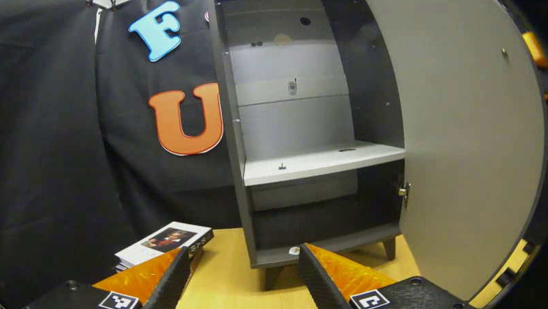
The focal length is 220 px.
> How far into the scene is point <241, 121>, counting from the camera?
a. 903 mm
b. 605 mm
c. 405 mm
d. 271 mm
b
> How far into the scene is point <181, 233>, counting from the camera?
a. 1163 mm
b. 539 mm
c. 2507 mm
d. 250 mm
b
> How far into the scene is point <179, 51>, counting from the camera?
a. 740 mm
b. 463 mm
a
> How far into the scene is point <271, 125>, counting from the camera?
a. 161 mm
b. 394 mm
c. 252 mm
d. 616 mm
d
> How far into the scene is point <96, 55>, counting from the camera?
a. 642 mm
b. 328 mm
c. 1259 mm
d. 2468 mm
a
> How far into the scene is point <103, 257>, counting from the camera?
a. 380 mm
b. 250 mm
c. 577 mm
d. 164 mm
c
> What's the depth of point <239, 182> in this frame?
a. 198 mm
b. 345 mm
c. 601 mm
b
